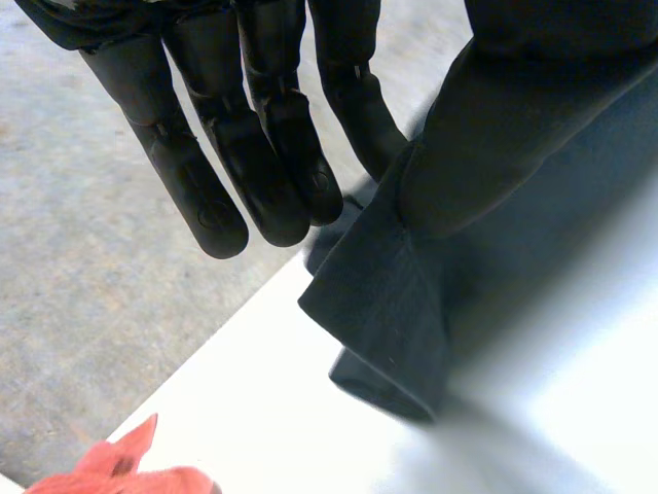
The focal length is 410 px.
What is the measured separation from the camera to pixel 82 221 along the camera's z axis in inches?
22.40

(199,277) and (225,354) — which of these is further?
(199,277)

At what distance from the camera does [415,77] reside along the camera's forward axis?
2.483 feet

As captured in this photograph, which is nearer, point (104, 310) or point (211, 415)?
point (211, 415)

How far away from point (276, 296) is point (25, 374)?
363mm

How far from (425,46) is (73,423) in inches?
34.00

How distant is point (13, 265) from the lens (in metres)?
0.542

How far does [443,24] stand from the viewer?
771 millimetres

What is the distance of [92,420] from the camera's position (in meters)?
0.593

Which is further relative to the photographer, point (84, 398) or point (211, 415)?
point (84, 398)

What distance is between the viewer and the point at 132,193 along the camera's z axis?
0.590 m

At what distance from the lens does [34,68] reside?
1.749 feet

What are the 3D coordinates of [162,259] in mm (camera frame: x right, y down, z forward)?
(-255, 14, 613)

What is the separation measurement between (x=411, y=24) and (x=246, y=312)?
60.0cm

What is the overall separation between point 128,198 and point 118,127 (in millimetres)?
102

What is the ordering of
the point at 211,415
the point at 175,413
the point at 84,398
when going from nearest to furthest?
the point at 211,415, the point at 175,413, the point at 84,398

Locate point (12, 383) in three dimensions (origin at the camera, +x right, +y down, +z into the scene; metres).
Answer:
(-0.438, 0.183, 0.552)

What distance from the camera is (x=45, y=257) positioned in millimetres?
555

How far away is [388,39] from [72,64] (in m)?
0.509

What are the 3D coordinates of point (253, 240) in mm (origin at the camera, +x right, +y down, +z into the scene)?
(-126, -17, 665)

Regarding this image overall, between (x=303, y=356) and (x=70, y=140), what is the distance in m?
0.452

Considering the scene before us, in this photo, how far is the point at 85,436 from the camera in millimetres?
592

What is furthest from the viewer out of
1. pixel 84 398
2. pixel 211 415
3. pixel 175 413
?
pixel 84 398
